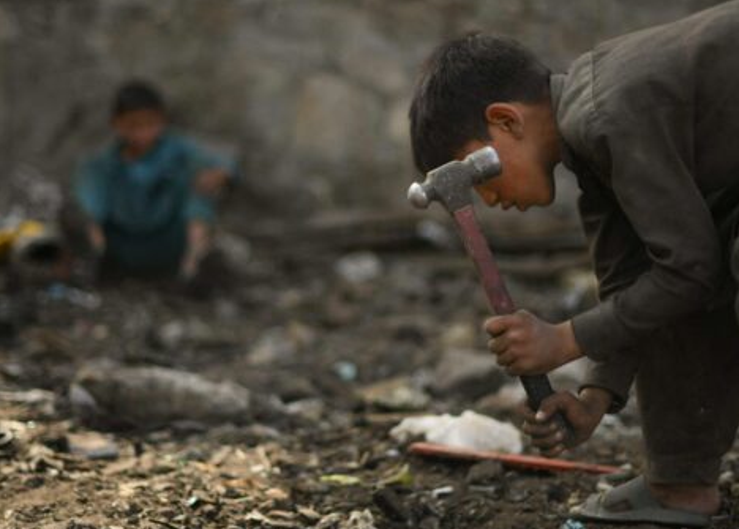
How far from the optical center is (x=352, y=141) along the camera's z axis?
6063 millimetres

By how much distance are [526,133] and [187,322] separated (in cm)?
301

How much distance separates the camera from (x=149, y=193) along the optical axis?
19.0 ft

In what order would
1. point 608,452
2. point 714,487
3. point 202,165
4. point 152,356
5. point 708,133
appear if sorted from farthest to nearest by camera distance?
1. point 202,165
2. point 152,356
3. point 608,452
4. point 714,487
5. point 708,133

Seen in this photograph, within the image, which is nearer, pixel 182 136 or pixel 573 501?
pixel 573 501

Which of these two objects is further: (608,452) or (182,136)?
(182,136)

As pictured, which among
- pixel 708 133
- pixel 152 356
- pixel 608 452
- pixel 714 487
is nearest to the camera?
pixel 708 133

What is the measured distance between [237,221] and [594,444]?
3.15 metres

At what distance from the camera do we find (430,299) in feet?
17.6

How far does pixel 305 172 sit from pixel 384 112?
529mm

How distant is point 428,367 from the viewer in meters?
4.41

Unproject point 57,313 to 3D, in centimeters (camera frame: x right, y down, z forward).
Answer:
(-139, 22, 520)

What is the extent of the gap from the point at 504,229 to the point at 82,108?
7.62ft

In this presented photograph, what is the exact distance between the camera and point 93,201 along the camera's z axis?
18.6ft

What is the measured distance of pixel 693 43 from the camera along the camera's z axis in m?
2.24

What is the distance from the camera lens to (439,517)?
288cm

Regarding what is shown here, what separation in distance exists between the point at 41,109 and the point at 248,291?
160 centimetres

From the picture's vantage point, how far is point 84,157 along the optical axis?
619cm

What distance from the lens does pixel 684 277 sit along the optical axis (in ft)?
7.14

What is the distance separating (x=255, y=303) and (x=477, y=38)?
318 cm

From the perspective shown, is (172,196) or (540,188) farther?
(172,196)

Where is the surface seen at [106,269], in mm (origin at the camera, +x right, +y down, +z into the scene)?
(-1305, 23, 5789)

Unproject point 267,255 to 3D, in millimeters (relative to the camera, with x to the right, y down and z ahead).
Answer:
(-520, -49, 5945)
